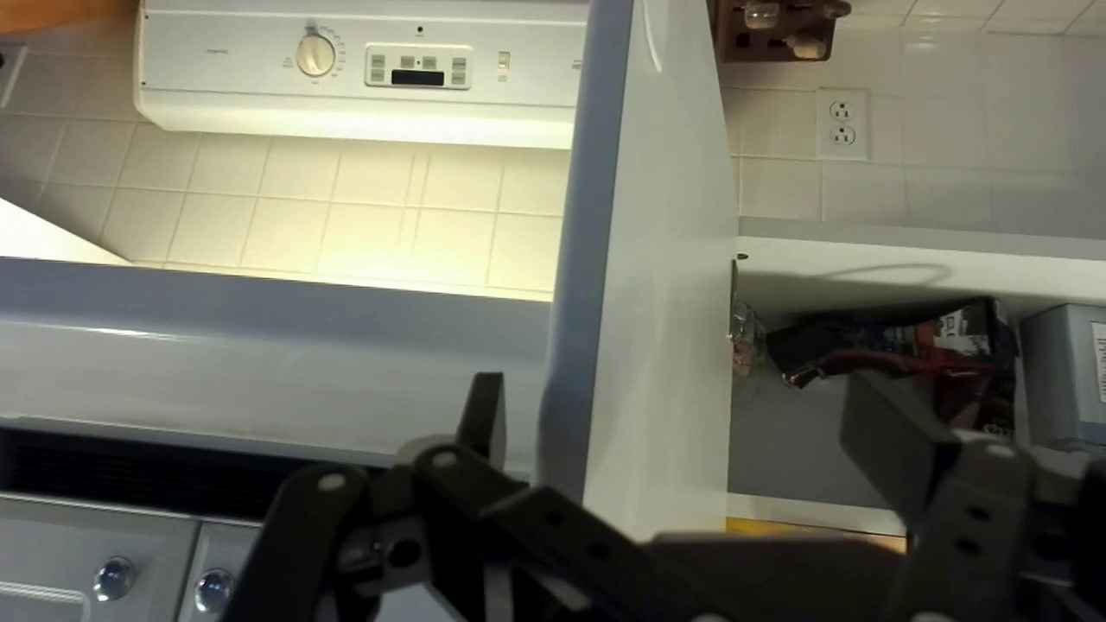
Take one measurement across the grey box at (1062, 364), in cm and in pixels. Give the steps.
Physical span ≈ 13.1 cm
Edges: (1062, 305), (1062, 440)
Span in the image = 440 - 305 = 135 px
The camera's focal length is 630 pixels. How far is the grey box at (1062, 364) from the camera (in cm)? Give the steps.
Distance = focal length · physical span / span in the image = 630 · 13.1 / 135 = 61.1 cm
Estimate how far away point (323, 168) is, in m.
0.901
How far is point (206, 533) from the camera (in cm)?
46.1
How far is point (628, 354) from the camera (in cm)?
18.5
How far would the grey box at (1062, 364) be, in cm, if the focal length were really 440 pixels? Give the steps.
Distance = focal length · physical span / span in the image = 440 · 13.1 / 135 = 42.7 cm
